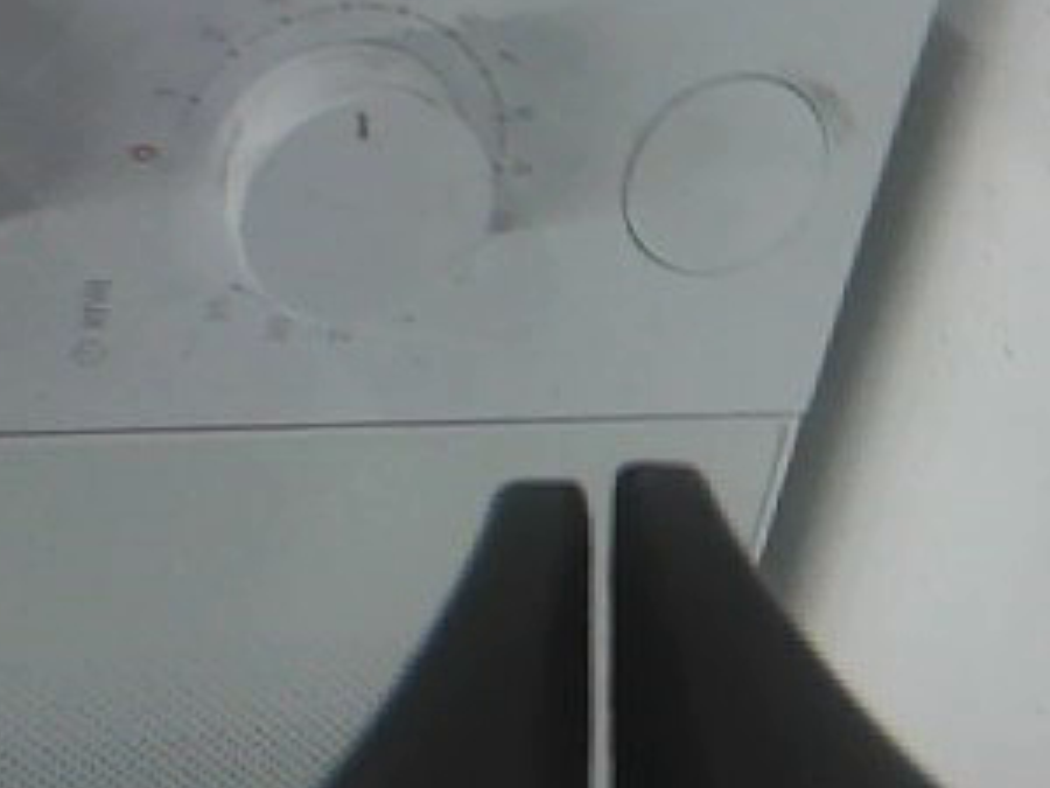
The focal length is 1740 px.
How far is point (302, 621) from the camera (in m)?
0.285
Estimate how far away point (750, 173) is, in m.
0.277
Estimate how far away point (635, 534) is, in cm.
10.6
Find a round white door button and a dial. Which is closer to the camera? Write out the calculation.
Round white door button: pixel (733, 169), depth ≈ 27.6 cm
Dial: pixel (358, 169), depth ≈ 23.6 cm
Compare the depths: 23.6 < 27.6
Answer: dial
